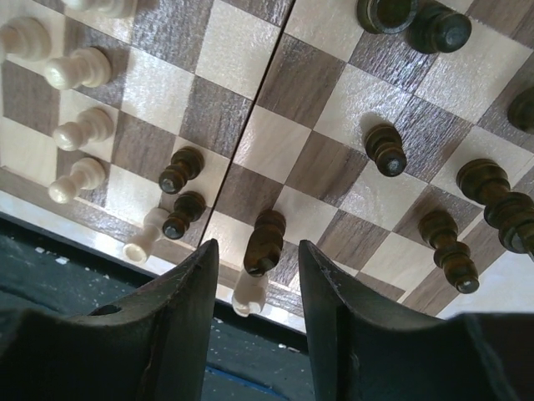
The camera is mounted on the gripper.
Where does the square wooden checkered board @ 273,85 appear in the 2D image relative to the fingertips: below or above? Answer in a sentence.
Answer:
The square wooden checkered board @ 273,85 appears above the fingertips in the 2D image.
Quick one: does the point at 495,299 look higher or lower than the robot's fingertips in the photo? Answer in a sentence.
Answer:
In the photo, the point at 495,299 appears lower than the robot's fingertips.
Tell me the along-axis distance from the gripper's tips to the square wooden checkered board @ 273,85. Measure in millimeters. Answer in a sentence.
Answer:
The forward distance from the fingertips along the gripper's pointing direction to the square wooden checkered board @ 273,85 is 47 mm.
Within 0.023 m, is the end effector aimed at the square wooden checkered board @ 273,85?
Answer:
no
